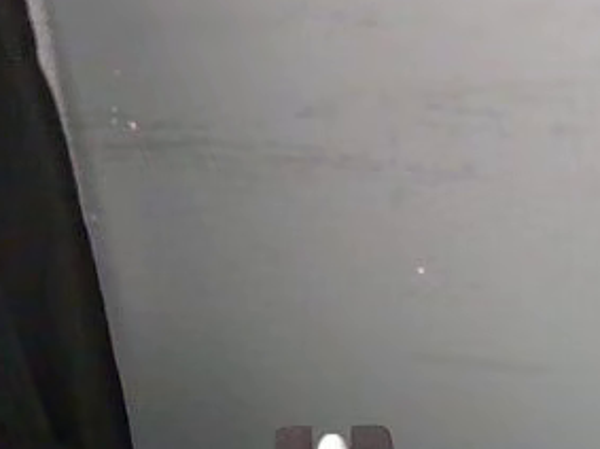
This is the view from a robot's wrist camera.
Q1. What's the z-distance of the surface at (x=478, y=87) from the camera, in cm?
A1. 70.4 cm

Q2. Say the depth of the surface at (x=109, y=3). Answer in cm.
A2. 85.7 cm

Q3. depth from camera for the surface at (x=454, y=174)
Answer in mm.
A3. 743 mm

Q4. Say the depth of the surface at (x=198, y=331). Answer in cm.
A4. 96.1 cm

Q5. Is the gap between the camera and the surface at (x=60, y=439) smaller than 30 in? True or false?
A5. false

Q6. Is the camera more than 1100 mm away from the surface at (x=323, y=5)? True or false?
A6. false

